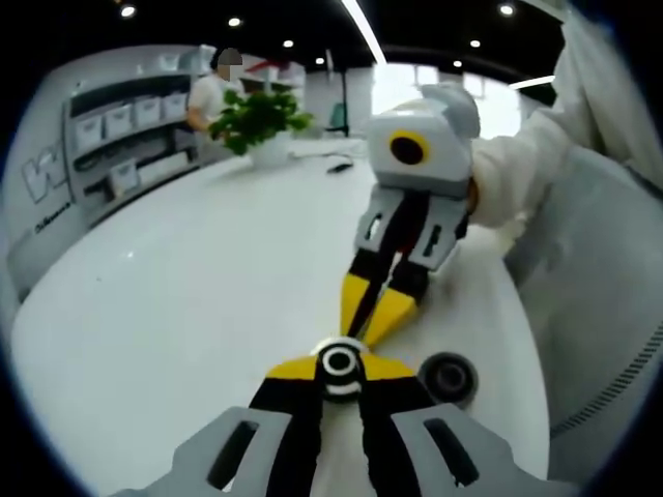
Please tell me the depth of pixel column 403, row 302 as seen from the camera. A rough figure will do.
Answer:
about 5 inches
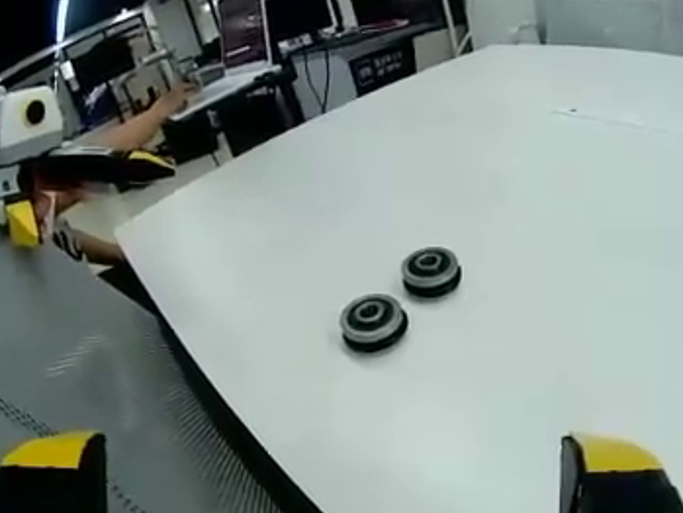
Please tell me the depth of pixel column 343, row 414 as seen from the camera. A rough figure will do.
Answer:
about 9 inches
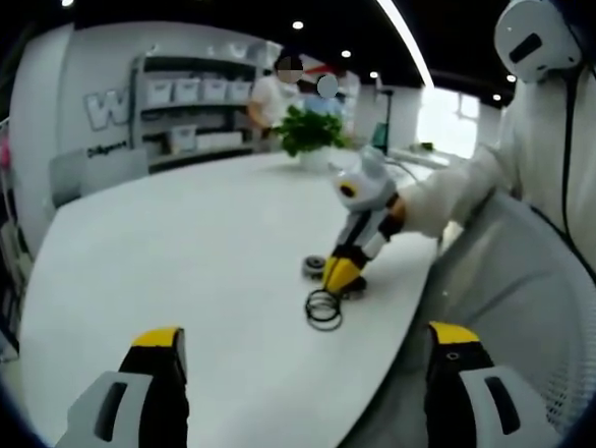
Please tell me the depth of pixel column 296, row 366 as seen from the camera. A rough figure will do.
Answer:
about 7 inches
